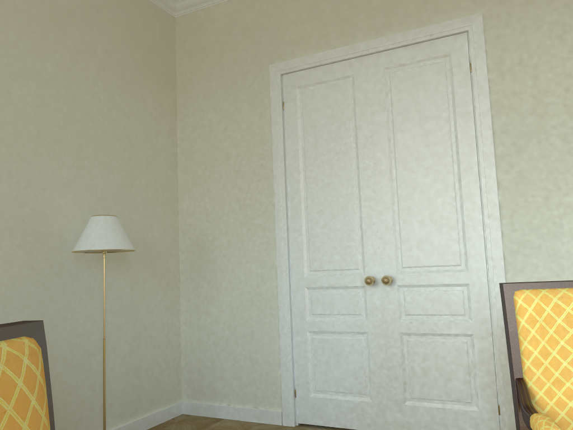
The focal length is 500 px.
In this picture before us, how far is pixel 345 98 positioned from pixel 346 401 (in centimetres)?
222

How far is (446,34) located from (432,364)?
2.24m

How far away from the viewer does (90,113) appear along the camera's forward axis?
3556 millimetres

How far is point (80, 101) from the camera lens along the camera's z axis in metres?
3.48

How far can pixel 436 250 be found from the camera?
3.36 m

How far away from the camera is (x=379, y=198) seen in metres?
3.57

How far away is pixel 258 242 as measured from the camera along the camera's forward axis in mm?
3970

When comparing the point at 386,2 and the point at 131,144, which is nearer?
the point at 386,2

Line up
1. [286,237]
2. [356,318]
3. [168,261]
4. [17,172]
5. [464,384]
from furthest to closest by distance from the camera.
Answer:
[168,261] → [286,237] → [356,318] → [464,384] → [17,172]

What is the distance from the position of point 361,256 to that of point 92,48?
248cm

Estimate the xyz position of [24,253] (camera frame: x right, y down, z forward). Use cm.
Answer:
(-158, 23, 300)

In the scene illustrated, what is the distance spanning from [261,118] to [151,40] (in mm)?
1186

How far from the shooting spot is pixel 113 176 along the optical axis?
12.1 feet

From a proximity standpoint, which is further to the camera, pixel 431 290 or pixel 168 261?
pixel 168 261

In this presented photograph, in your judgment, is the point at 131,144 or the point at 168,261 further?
the point at 168,261

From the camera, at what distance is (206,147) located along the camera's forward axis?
4273mm

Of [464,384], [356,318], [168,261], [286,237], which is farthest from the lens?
[168,261]

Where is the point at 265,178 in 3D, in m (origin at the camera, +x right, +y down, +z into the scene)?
(-0.17, -0.29, 3.99)

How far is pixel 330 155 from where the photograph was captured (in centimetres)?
376

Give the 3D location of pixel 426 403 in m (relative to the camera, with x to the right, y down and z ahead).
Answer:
(0.94, 1.26, 3.32)

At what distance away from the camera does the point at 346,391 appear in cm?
357

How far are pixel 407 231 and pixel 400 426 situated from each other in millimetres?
1329

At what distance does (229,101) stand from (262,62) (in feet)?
1.40
